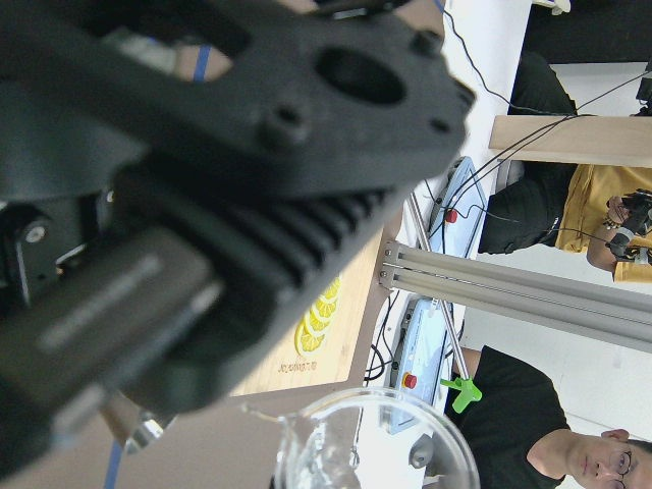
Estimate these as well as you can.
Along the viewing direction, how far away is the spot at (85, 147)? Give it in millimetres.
108 millimetres.
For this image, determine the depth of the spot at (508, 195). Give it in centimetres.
148.5 centimetres.
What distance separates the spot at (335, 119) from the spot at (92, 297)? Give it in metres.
0.041 metres.
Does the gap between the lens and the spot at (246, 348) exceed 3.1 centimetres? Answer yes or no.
Yes.
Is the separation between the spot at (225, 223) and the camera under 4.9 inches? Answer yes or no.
Yes.
